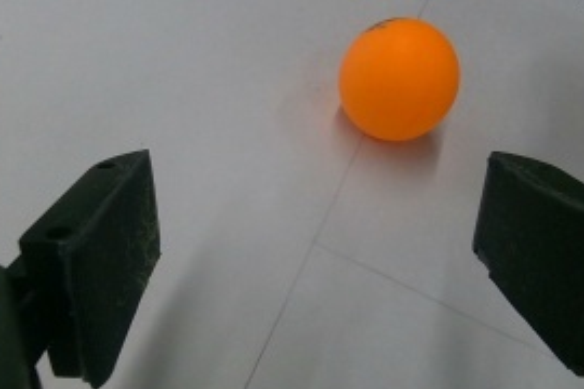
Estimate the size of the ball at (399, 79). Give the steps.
Physical size ≈ 3.9 cm
Opposite edges: (399, 18), (399, 141)
Size in the image = 141 - 18 = 123 px
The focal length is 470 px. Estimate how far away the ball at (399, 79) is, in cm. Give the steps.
Depth = focal length · physical size / size in the image = 470 · 3.9 / 123 = 14.9 cm
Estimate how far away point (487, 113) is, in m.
0.20
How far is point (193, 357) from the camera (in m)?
0.12
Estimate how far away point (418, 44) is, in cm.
14.5
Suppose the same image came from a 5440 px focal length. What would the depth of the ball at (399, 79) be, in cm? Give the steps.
Depth = focal length · physical size / size in the image = 5440 · 3.9 / 123 = 172.5 cm
